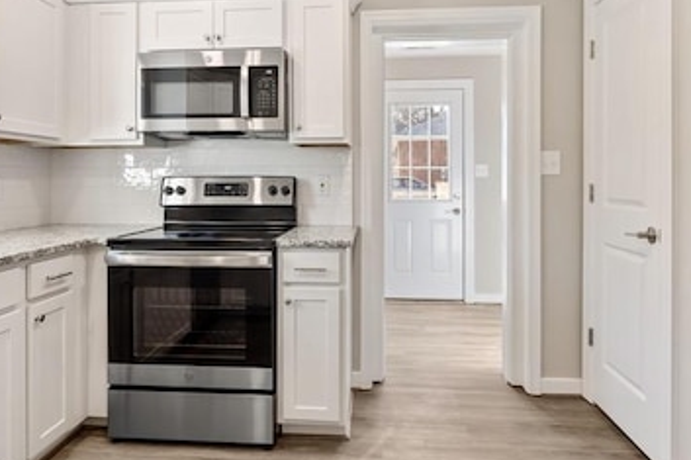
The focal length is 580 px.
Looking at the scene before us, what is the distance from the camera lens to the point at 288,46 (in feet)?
9.31

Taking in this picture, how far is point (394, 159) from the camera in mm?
5650

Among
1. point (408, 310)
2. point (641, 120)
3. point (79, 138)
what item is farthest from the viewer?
point (408, 310)

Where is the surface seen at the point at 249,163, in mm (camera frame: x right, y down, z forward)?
(-544, -380, 3192)

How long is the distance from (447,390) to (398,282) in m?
2.39

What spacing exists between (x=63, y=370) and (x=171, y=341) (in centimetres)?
47

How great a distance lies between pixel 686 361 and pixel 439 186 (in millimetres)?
3559

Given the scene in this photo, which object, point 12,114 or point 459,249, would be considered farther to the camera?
point 459,249

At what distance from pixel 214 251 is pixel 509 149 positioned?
1.81 meters

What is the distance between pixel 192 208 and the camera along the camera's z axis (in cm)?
315

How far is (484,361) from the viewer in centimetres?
387

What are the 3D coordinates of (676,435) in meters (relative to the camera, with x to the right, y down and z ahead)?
(1.23, 0.75, 2.28)

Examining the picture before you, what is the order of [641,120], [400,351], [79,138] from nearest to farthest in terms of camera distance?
[641,120] → [79,138] → [400,351]

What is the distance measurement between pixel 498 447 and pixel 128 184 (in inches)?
92.7

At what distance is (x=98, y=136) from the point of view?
2977 mm

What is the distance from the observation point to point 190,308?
2.57 m

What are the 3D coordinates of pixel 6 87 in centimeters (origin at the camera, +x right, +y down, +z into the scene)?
(-150, -63, 244)

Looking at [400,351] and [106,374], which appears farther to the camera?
[400,351]

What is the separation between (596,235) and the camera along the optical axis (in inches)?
118

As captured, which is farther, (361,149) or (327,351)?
(361,149)

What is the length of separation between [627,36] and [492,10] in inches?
30.2

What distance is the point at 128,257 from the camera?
8.35 ft

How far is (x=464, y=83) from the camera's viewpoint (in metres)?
5.47
